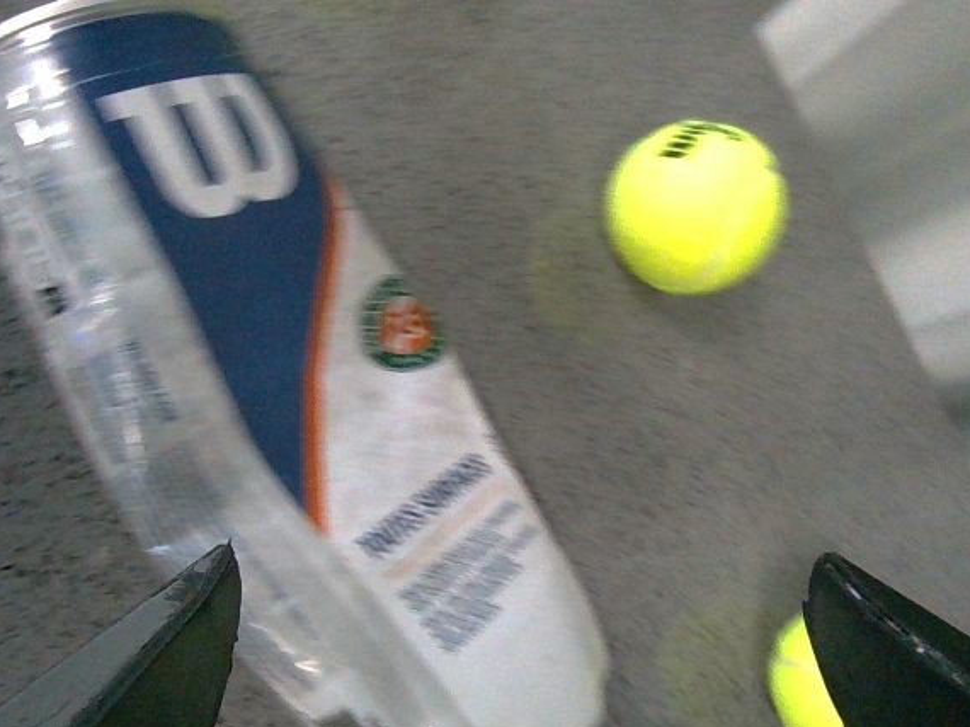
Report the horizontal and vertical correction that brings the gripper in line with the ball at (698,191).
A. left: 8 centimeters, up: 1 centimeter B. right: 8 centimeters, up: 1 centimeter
B. right: 8 centimeters, up: 1 centimeter

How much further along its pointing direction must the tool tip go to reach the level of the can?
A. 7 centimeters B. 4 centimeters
A. 7 centimeters

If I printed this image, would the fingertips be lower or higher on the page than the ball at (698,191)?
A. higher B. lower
B. lower

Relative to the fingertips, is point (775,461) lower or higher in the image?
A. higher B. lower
A. higher

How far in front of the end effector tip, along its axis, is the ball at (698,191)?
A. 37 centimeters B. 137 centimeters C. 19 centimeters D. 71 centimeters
C. 19 centimeters

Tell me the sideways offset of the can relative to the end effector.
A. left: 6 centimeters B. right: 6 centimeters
A. left: 6 centimeters

